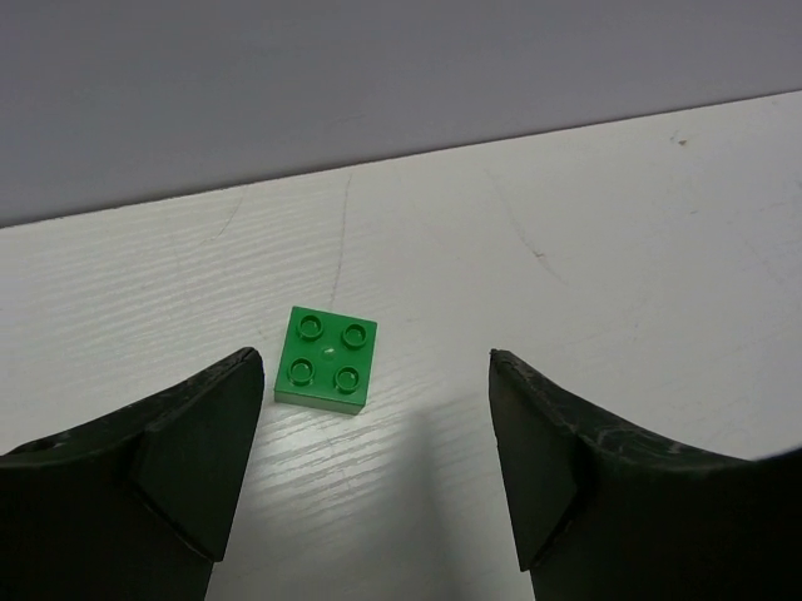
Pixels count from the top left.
the green four-stud lego at (326, 359) approach-axis distance ahead of gripper	13 mm.
left or right from the jaws to the green four-stud lego at (326, 359)	Left.
